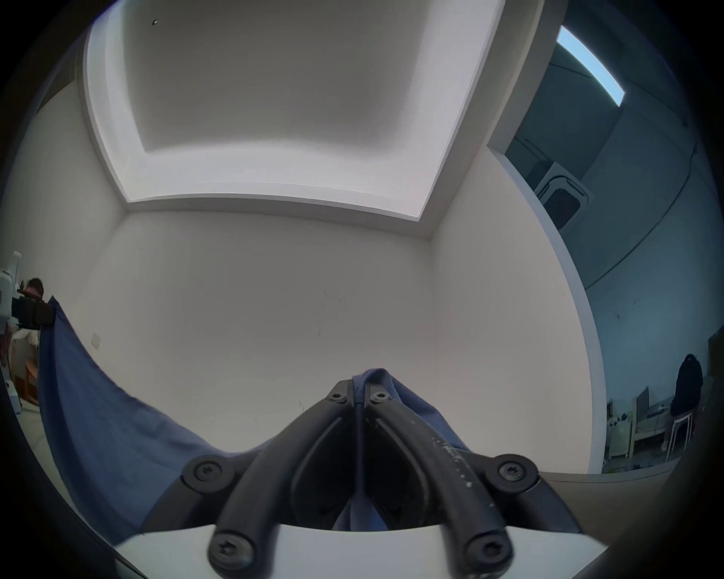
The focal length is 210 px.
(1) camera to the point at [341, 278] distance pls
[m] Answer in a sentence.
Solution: The photo places the point at [341, 278] at a depth of 1.30 m.
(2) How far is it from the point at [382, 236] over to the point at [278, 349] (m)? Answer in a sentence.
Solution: The straight-line distance between the point at [382, 236] and the point at [278, 349] is 1.04 m.
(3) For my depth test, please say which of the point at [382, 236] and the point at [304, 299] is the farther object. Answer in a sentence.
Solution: Between the point at [382, 236] and the point at [304, 299], the greater distance from the camera belongs to the point at [382, 236].
